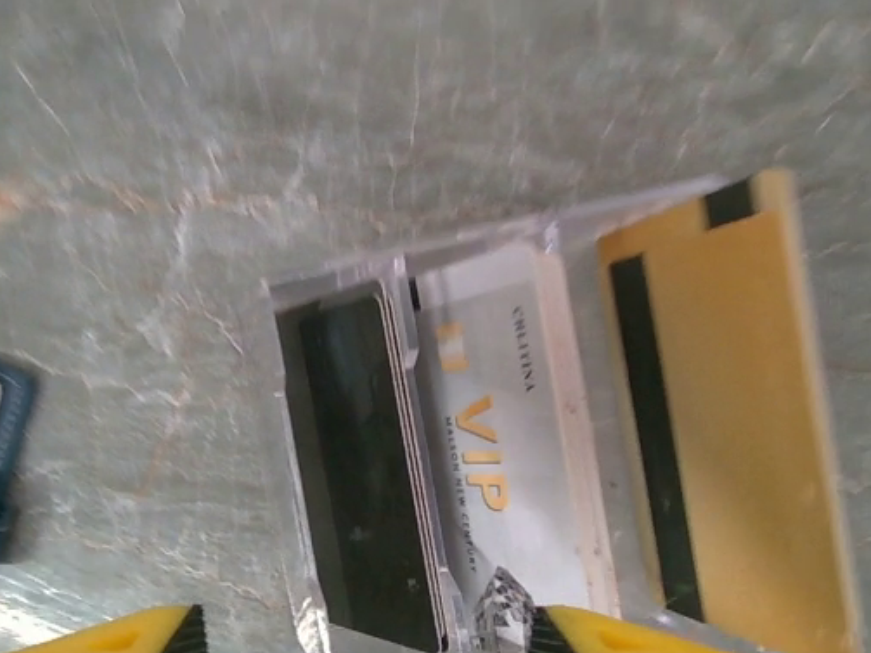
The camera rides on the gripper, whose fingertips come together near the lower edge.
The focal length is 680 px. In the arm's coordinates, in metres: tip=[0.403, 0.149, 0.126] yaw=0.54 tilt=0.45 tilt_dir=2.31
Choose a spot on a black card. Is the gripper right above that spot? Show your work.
Black card: at (362, 484)
Going straight down, the gripper lands at: (394, 529)
Gap right in the image ~ -0.008 m
Gap up in the image ~ 0.010 m
Image right, in the arm's axes = (cos(yaw), sin(yaw)) = (cos(0.54), sin(0.54)) = (0.858, 0.514)
Image up, in the arm's axes = (-sin(yaw), cos(yaw)) = (-0.514, 0.858)
Move = gap right * image right + gap up * image up = -0.008 * (0.858, 0.514) + 0.010 * (-0.514, 0.858) = (-0.012, 0.004) m
New position = tip + move = (0.403, 0.149) + (-0.012, 0.004) = (0.391, 0.153) m
Distance to move = sqrt((-0.012)**2 + 0.004**2) = 0.013 m
Lined up (within 0.02 m)? 0.013 < 0.02, so yes
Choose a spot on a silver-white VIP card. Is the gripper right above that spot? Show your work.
Silver-white VIP card: at (506, 458)
Going straight down, the gripper lands at: (394, 529)
Gap right in the image ~ 0.026 m
Gap up in the image ~ 0.017 m
Image right, in the arm's axes = (cos(yaw), sin(yaw)) = (cos(0.54), sin(0.54)) = (0.858, 0.514)
Image up, in the arm's axes = (-sin(yaw), cos(yaw)) = (-0.514, 0.858)
Move = gap right * image right + gap up * image up = 0.026 * (0.858, 0.514) + 0.017 * (-0.514, 0.858) = (0.014, 0.028) m
New position = tip + move = (0.403, 0.149) + (0.014, 0.028) = (0.417, 0.177) m
Distance to move = sqrt(0.014**2 + 0.028**2) = 0.031 m
Lined up (within 0.02 m)? 0.031 >= 0.02, so no
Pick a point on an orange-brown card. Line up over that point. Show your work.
Orange-brown card: at (729, 425)
Going straight down, the gripper lands at: (394, 529)
Gap right in the image ~ 0.069 m
Gap up in the image ~ 0.026 m
Image right, in the arm's axes = (cos(yaw), sin(yaw)) = (cos(0.54), sin(0.54)) = (0.858, 0.514)
Image up, in the arm's axes = (-sin(yaw), cos(yaw)) = (-0.514, 0.858)
Move = gap right * image right + gap up * image up = 0.069 * (0.858, 0.514) + 0.026 * (-0.514, 0.858) = (0.046, 0.058) m
New position = tip + move = (0.403, 0.149) + (0.046, 0.058) = (0.449, 0.207) m
Distance to move = sqrt(0.046**2 + 0.058**2) = 0.074 m
Already lined up (within 0.02 m)? 0.074 >= 0.02, so no
